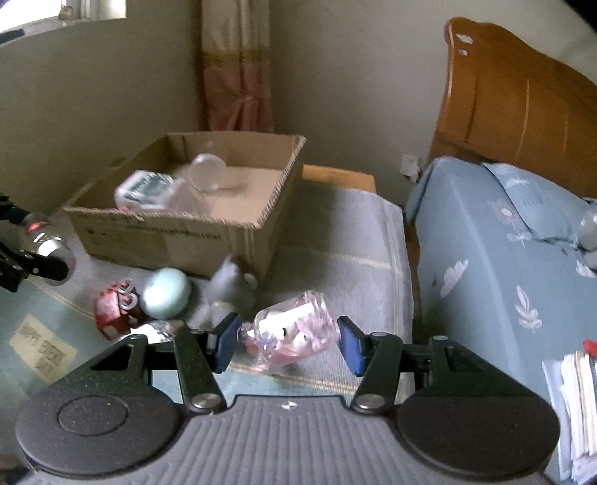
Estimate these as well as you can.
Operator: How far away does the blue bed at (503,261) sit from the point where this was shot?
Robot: roughly 19.3 in
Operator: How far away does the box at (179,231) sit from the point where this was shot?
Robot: roughly 9.4 in
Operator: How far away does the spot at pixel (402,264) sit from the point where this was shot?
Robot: roughly 12.9 in
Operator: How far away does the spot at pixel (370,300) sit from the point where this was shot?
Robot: roughly 10.7 in
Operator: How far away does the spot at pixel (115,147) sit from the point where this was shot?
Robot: roughly 21.9 in
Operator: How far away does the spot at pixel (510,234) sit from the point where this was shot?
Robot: roughly 22.2 in
